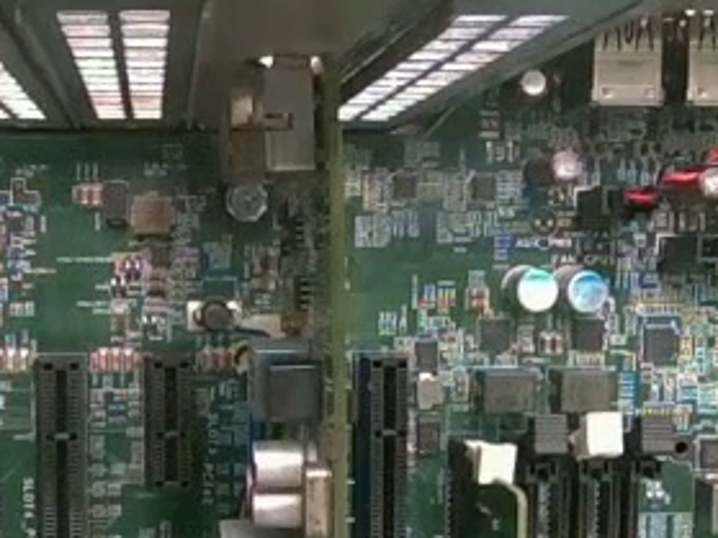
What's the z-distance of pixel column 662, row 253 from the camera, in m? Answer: 0.210 meters
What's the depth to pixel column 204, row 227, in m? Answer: 0.195 meters
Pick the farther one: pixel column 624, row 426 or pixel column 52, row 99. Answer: pixel column 624, row 426
